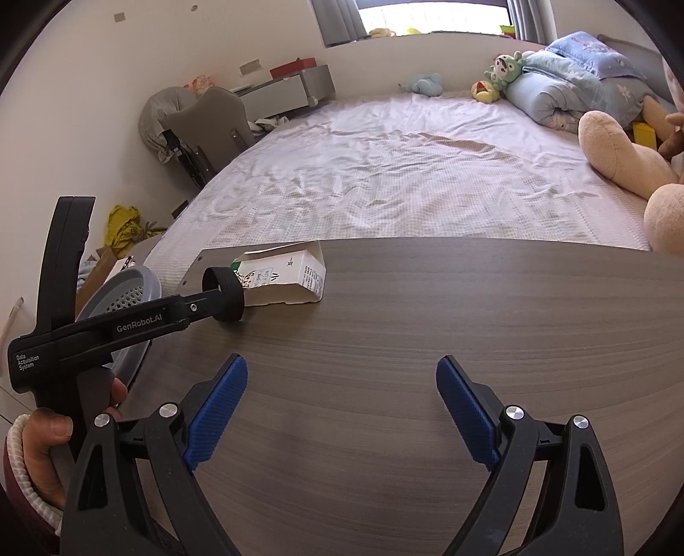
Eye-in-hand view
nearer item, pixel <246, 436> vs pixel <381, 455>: pixel <381, 455>
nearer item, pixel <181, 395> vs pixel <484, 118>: pixel <181, 395>
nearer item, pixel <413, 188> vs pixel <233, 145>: pixel <413, 188>
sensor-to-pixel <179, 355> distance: 21.6 cm
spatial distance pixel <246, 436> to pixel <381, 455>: 9.2 cm
